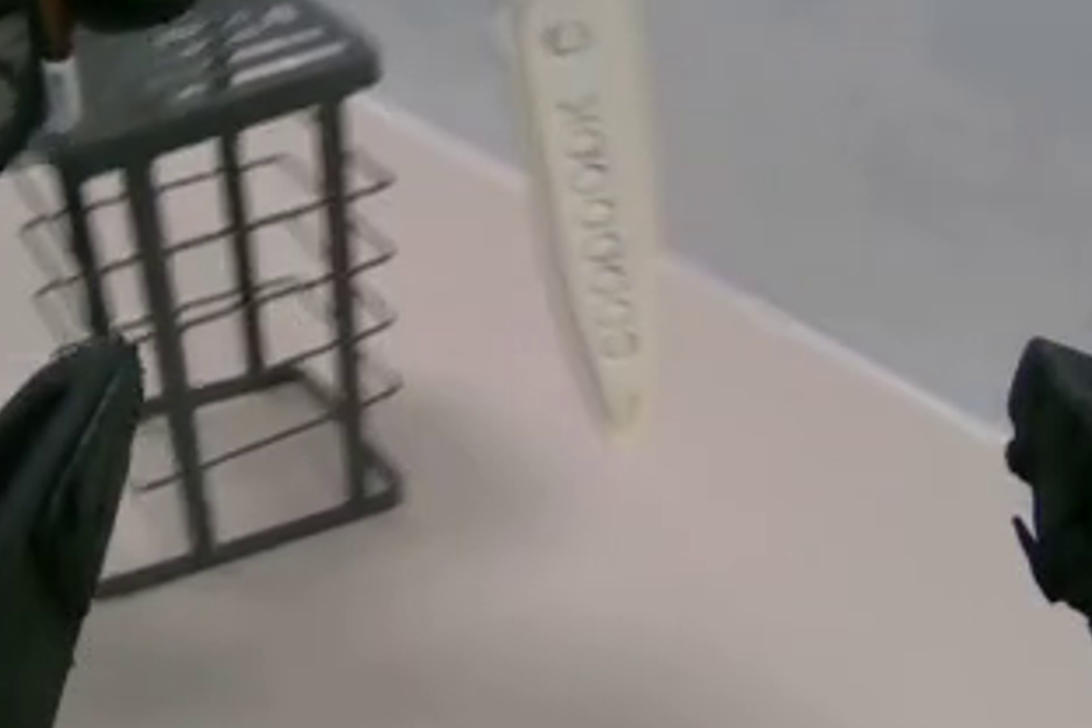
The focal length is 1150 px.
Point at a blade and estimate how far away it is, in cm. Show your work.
Location: (582, 159)
Edge pixels: (521, 108), (646, 96)
Span in pixels = sqrt((646 - 521)**2 + (108 - 96)**2) = 126 px
True span ~ 2.4 cm
Distance = focal length * true span / span in pixels = 1150 * 2.4 / 126 = 21.9 cm
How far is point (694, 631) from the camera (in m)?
0.499
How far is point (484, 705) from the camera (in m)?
0.457
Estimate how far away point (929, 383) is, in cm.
67.2
